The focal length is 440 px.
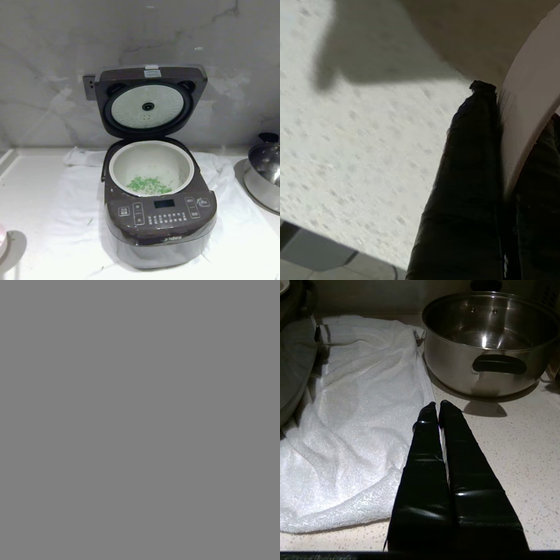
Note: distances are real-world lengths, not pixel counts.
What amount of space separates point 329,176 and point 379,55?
0.059 metres

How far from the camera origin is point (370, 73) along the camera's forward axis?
0.555ft

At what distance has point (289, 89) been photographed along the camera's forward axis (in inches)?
6.67

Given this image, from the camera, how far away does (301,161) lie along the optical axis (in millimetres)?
187

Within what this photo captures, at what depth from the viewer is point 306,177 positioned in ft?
0.630

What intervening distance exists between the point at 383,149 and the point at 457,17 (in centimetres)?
6.4

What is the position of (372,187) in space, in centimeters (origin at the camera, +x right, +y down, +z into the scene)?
(-2.1, 2.1, 19.9)

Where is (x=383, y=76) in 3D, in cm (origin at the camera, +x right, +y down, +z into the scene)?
(-1.4, -2.4, 17.0)

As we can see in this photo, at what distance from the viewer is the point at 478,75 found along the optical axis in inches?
6.82

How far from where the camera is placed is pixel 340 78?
0.169 meters

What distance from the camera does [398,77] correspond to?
17.1 centimetres

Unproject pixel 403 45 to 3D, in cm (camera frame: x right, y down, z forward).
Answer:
(-0.6, -3.5, 16.4)

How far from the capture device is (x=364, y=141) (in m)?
0.186

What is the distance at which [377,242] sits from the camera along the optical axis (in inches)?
8.65

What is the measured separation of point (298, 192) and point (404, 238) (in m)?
0.057
